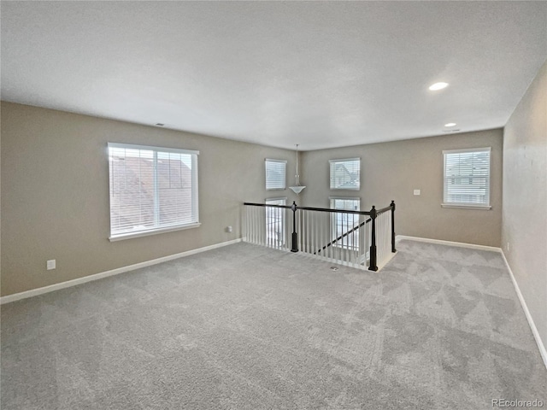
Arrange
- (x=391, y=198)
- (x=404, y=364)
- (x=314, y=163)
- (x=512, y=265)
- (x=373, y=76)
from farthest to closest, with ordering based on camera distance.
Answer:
(x=314, y=163), (x=391, y=198), (x=512, y=265), (x=373, y=76), (x=404, y=364)

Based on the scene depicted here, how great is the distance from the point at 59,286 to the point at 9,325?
3.14 feet

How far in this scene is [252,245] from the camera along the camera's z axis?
5.76 metres

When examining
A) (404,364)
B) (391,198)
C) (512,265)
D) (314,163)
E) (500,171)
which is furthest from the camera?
(314,163)

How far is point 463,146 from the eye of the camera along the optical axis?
5.29m

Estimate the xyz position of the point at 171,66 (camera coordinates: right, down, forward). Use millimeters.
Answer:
(-922, -1254, 2270)

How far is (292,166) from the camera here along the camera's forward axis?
7.93 metres

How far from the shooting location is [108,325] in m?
2.56

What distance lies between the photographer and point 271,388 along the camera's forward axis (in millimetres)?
1757

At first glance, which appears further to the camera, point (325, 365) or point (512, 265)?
point (512, 265)

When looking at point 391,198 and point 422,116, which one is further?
point 391,198

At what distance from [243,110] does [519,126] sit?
3.65m

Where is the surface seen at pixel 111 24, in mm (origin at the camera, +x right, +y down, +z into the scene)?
(-1078, -1203, 1673)

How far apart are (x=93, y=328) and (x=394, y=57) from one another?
3782mm

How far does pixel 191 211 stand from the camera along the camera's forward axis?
521 centimetres

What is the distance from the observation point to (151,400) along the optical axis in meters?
1.67

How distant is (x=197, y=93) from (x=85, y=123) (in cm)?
203

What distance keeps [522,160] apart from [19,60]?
17.1 ft

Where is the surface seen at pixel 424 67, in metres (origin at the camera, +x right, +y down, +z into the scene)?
(1.38, -1.26, 2.29)

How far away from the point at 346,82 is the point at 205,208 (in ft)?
12.4

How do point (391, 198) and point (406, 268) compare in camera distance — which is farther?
point (391, 198)

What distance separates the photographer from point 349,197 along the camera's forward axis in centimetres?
712

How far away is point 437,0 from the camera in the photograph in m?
1.47
